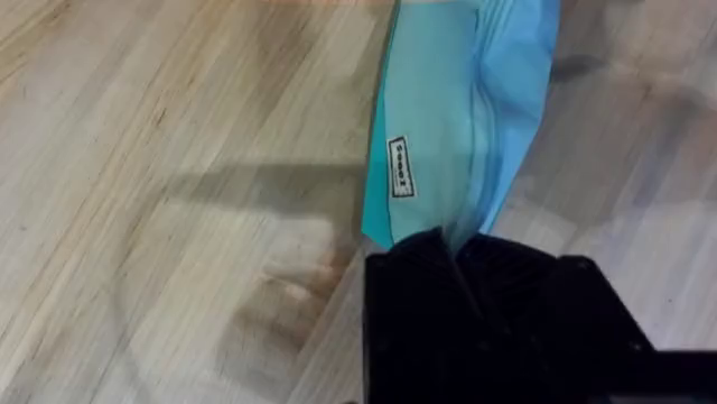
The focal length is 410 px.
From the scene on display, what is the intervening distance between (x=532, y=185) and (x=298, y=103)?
16.4 cm

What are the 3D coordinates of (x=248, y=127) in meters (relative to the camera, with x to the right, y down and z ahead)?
(-0.067, -0.050, 0.257)

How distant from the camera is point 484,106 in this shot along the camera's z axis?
19.7cm

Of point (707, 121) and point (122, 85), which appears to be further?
point (707, 121)

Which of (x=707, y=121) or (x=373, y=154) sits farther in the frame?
(x=707, y=121)

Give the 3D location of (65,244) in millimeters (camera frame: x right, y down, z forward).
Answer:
(-173, 23, 244)

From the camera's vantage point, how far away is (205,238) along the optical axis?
0.824ft

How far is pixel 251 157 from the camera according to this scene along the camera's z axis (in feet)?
0.84

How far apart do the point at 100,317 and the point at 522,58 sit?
275 millimetres

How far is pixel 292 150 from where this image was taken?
10.18 inches

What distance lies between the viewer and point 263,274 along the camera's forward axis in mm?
254

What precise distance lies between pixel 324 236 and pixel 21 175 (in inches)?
7.22

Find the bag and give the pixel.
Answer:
[459,112]

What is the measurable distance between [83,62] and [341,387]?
25.5 centimetres

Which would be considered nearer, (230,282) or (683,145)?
(230,282)

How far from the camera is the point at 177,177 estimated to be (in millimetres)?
251

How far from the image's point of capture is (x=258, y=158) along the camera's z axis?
25.6 cm

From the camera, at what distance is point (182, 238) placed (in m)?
0.25
